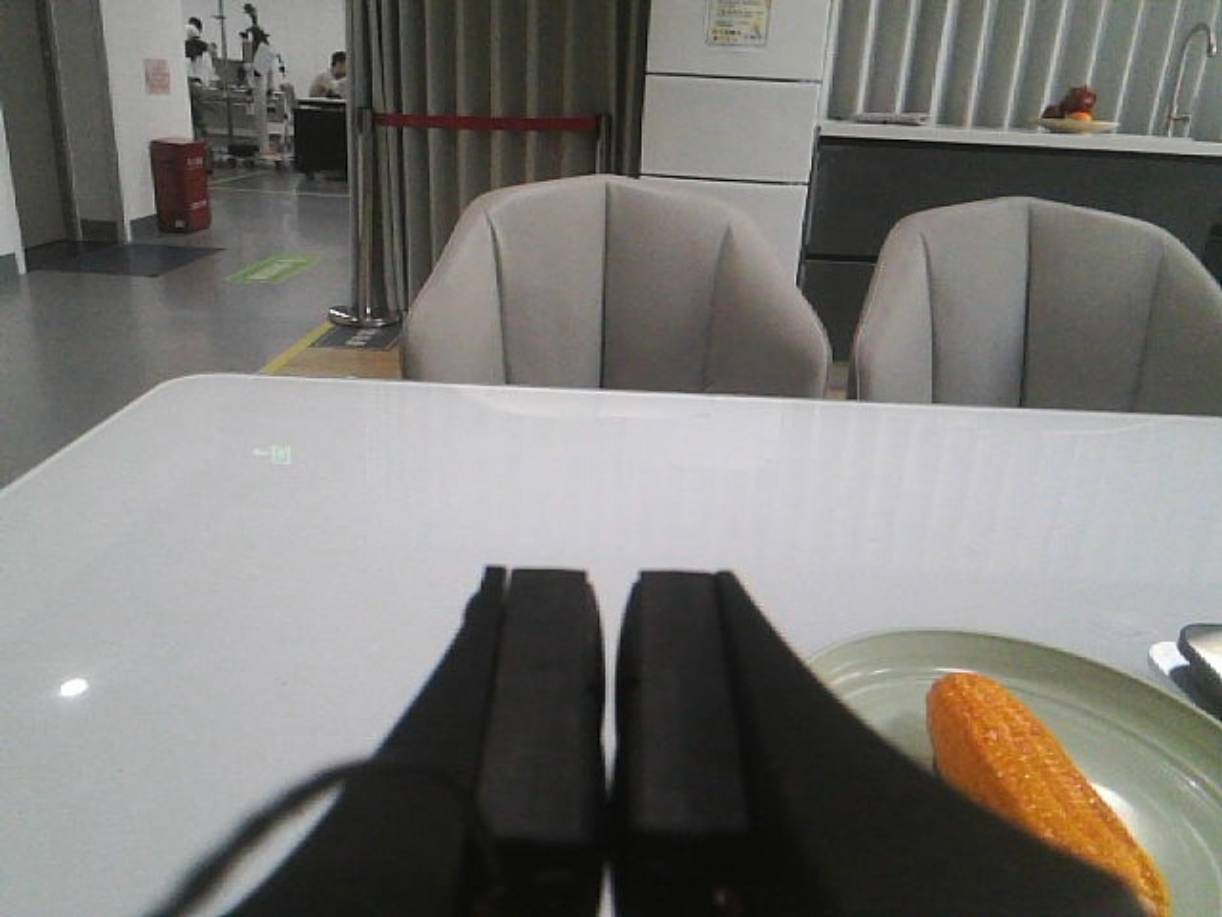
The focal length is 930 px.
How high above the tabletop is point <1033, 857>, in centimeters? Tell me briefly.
Its height is 22.3 centimeters.
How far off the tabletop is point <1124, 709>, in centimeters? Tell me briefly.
It's 2.1 centimeters up.
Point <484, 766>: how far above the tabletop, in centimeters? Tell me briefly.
Its height is 21.5 centimeters.
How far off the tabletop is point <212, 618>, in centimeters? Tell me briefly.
Its height is 0.0 centimeters.
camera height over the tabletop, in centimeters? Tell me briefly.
It's 27.0 centimeters up.
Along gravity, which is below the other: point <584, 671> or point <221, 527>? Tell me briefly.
It's point <221, 527>.
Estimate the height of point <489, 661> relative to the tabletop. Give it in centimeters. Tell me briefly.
Its height is 21.6 centimeters.
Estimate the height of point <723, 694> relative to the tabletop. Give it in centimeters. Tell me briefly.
Its height is 21.5 centimeters.
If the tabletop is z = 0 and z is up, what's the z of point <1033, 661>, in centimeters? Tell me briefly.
Its height is 2.5 centimeters.
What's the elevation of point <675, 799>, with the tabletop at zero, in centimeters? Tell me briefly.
It's 21.4 centimeters up.
